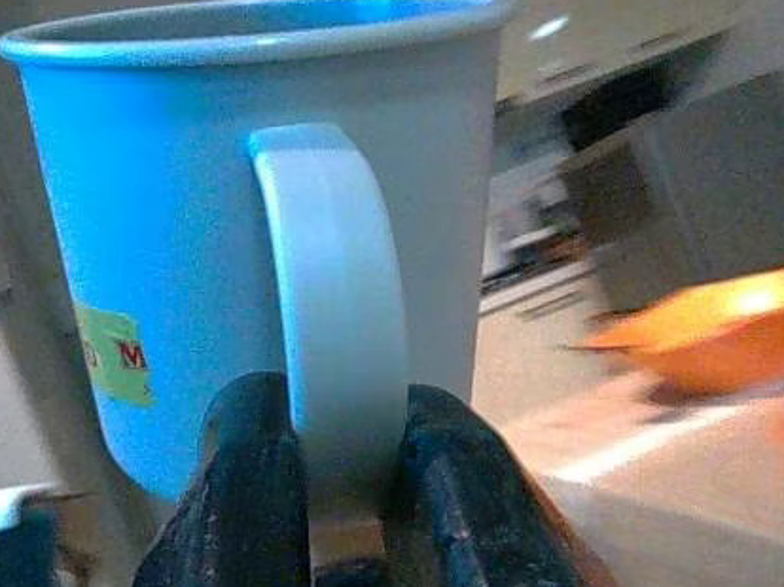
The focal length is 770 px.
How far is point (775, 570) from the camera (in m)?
0.34
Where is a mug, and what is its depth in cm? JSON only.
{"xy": [266, 165], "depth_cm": 8.9}
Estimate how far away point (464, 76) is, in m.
0.11
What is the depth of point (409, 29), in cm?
9.8
